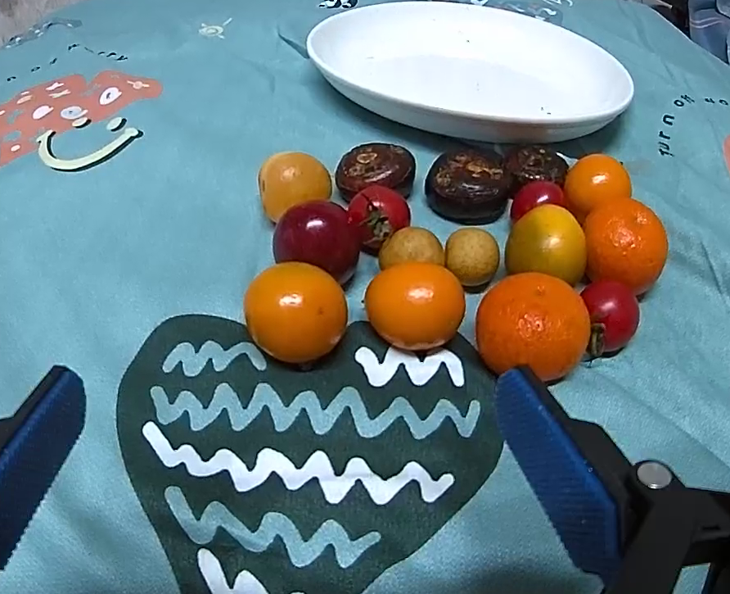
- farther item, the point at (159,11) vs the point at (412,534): The point at (159,11).
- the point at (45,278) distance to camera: 21.0 cm.
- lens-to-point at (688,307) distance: 21.0 cm.
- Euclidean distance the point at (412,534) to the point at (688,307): 16.8 cm.
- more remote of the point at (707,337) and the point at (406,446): The point at (707,337).
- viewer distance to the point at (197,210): 25.1 cm.
